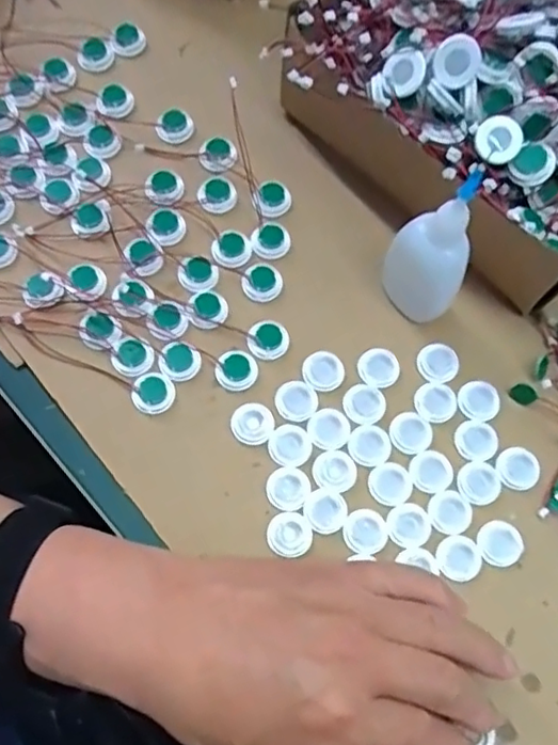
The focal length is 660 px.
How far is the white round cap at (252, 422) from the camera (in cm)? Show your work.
Edges: (230, 424), (275, 425)
Actual span ≈ 2.5 cm
Apparent span = √((275 - 230)² + (425 - 424)²) = 45 px
Distance from the camera = focal length × actual span / apparent span = 660 × 2.5 / 45 = 36.7 cm
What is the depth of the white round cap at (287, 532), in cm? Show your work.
Edges: (265, 534), (313, 534)
Actual span ≈ 2.5 cm
Apparent span = 313 - 265 = 48 px
Distance from the camera = focal length × actual span / apparent span = 660 × 2.5 / 48 = 34.4 cm
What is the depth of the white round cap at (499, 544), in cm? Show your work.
Edges: (476, 544), (524, 544)
Actual span ≈ 2.5 cm
Apparent span = 524 - 476 = 48 px
Distance from the camera = focal length × actual span / apparent span = 660 × 2.5 / 48 = 34.4 cm
